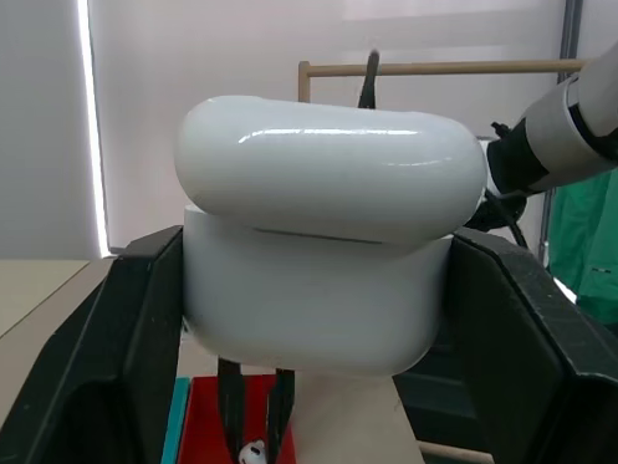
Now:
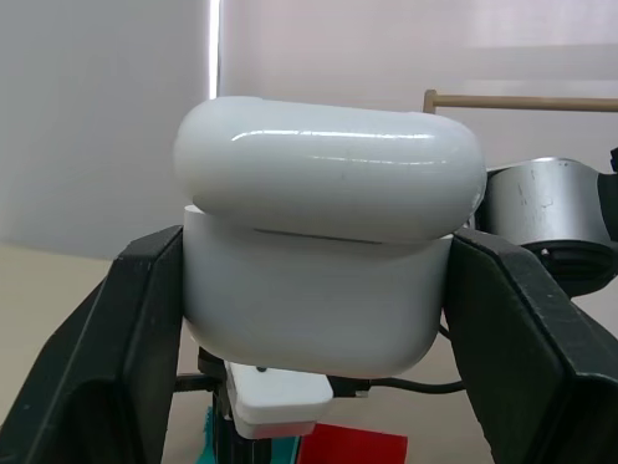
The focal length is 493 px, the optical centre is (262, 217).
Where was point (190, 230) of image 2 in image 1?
on the gripper
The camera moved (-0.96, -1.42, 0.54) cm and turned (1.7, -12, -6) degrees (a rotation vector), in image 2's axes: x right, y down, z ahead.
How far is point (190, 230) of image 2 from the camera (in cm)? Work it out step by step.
In image 1: it moves with the camera, so can't triangulate
Depth ≈ 9.1 cm
